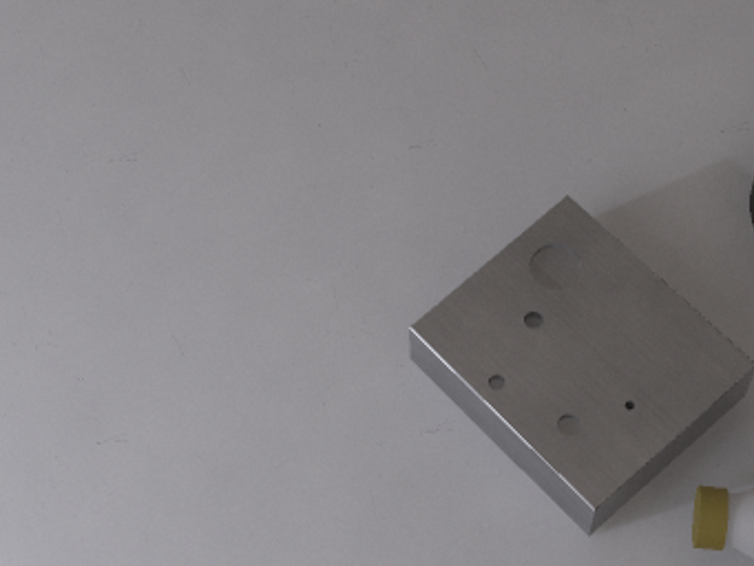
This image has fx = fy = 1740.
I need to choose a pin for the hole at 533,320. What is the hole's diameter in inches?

0.4 in

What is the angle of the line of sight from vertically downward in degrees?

26°

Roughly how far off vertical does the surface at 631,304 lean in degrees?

90°

